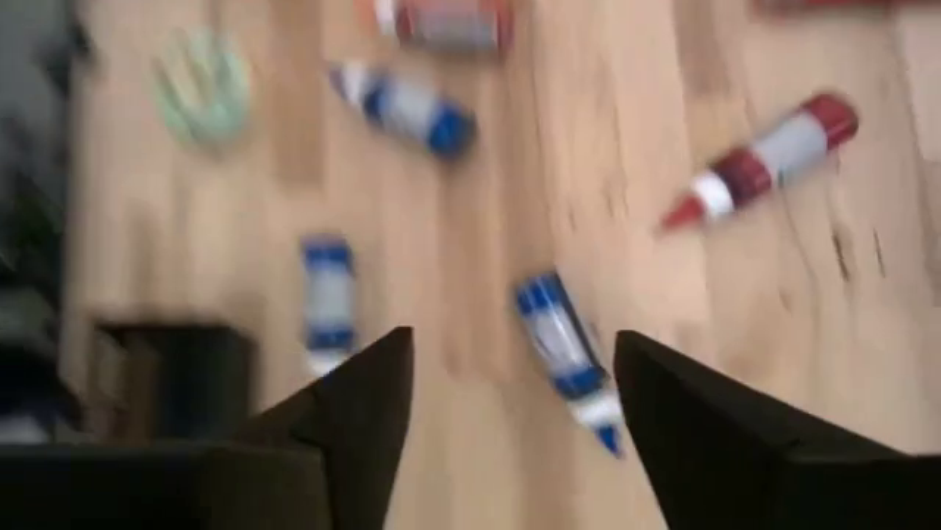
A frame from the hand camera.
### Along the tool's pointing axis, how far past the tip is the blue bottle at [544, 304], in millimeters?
168 millimeters

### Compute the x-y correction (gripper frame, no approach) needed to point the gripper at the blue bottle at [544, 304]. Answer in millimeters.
right: 34 millimeters, down: 66 millimeters

